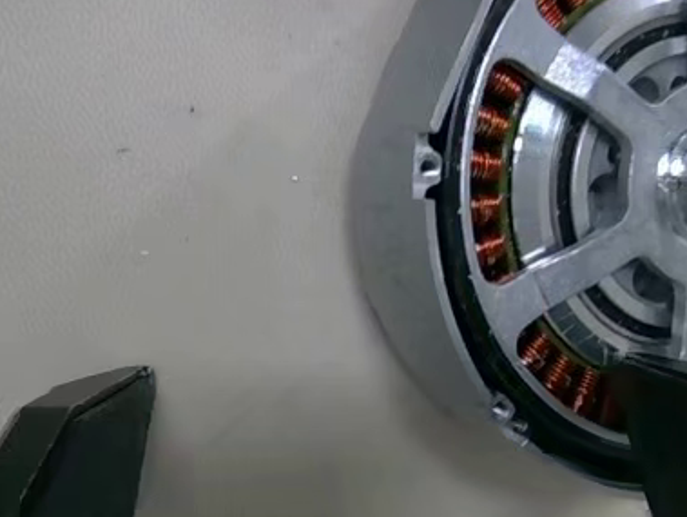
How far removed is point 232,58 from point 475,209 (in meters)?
0.041

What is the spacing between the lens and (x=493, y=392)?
99 mm

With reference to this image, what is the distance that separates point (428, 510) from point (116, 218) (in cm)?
6.6

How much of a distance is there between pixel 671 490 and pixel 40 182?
0.090 m

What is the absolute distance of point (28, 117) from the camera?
0.311 ft

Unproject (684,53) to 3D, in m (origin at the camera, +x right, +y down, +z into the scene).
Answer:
(0.049, -0.029, 0.107)

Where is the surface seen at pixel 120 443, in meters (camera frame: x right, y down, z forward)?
(-0.026, 0.021, 0.080)

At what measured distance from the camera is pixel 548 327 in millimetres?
102

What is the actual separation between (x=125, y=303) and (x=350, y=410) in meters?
0.037

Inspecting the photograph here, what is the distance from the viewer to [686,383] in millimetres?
85

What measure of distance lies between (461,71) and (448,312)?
1.22 inches

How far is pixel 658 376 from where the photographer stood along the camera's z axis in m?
0.088

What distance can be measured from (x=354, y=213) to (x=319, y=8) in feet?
0.101

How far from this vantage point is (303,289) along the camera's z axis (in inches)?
4.22

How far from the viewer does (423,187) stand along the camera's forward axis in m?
0.094

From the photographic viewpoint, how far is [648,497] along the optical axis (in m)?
0.090

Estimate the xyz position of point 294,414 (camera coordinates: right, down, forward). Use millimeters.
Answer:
(-7, 23, 106)

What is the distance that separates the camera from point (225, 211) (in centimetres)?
10.4
